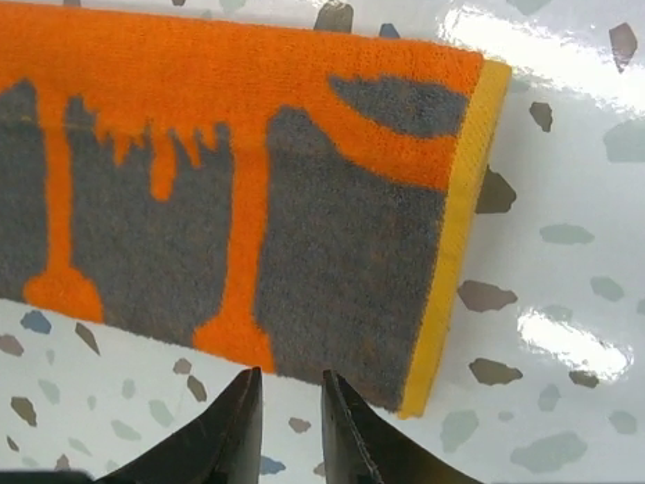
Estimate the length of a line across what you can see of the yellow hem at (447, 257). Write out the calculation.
Actual span ≈ 11.9 cm
Edges: (409, 415), (495, 62)
Span in the image = √((495 − 409)² + (415 − 62)²) = 363 px
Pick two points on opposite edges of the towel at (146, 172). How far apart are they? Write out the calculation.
Actual span ≈ 12.6 cm
Edges: (109, 323), (184, 19)
Span in the image = √((184 − 109)² + (323 − 19)²) = 313 px
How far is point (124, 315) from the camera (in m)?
0.24
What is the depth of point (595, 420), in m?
0.20
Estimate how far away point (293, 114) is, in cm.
18.1
